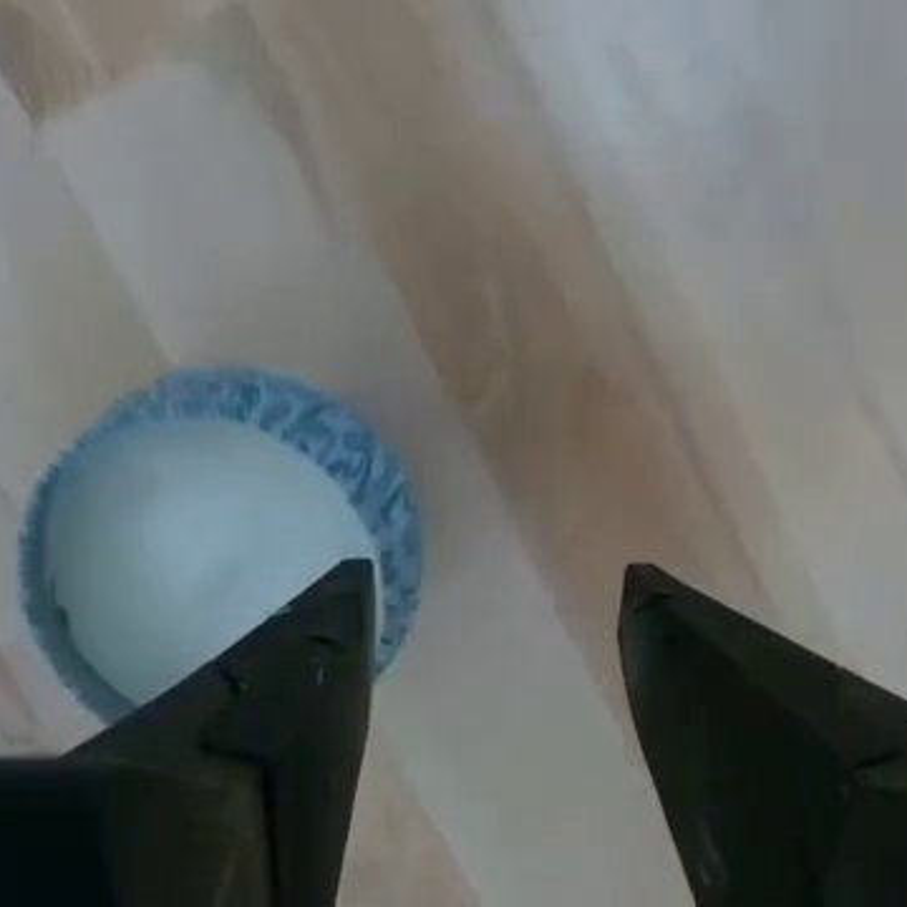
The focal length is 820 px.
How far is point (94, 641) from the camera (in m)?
0.127
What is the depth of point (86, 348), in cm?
15.5
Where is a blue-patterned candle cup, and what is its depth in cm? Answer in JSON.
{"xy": [228, 482], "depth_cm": 12.0}
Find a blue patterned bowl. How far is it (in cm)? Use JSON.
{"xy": [250, 399], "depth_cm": 12.2}
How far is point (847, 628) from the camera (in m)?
0.155
